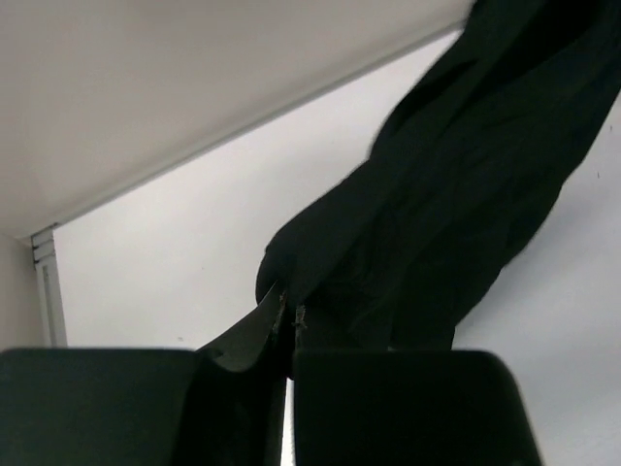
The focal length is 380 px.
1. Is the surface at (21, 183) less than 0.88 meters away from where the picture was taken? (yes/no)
Yes
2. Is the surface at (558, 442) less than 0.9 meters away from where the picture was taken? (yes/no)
Yes
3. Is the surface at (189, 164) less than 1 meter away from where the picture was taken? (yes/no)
Yes
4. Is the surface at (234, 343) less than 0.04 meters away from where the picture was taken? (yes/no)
No
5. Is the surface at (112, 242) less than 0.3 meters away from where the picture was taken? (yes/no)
No
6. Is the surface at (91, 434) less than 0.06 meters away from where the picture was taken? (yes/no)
Yes
